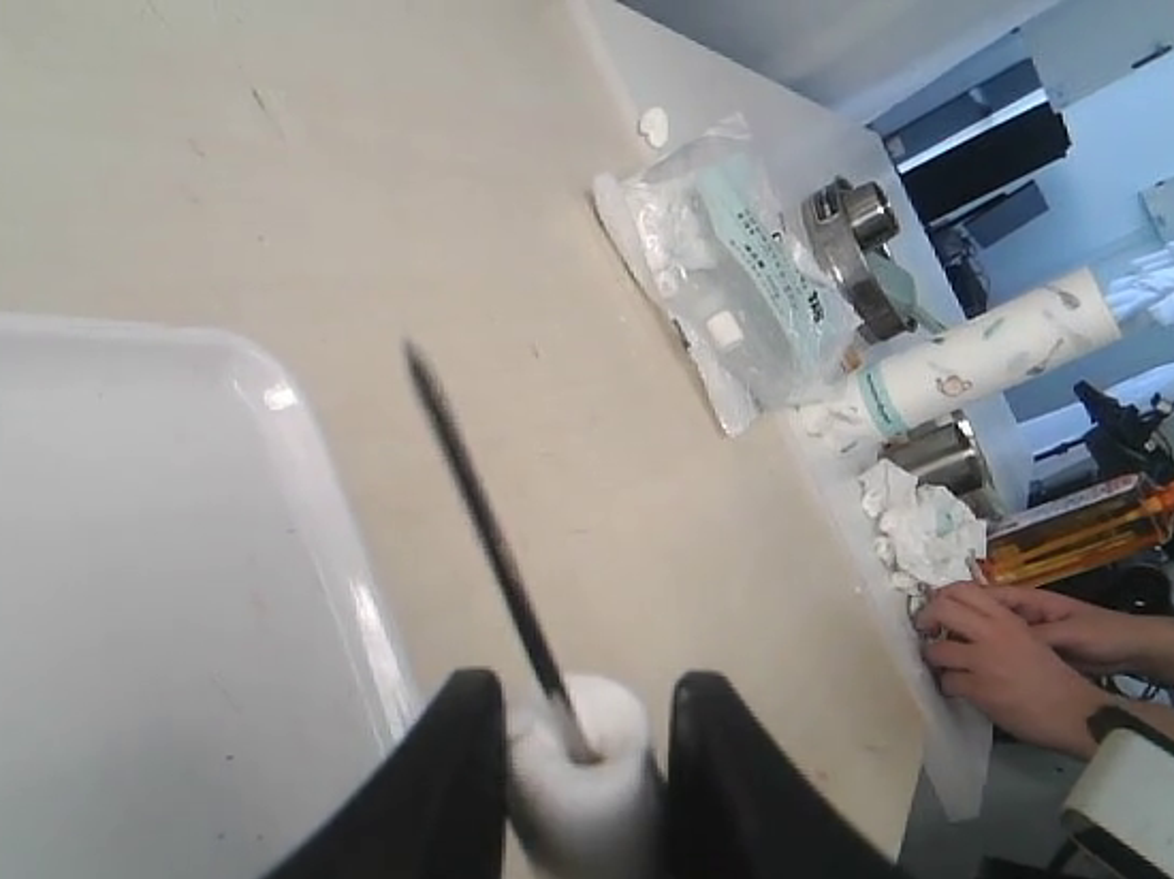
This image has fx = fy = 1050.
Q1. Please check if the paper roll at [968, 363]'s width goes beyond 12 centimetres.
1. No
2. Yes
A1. 1.

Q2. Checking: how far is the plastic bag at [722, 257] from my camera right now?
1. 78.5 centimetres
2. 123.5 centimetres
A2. 1.

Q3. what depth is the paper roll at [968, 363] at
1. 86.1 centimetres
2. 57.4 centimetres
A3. 1.

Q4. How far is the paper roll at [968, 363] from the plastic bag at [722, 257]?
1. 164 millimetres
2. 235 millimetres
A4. 2.

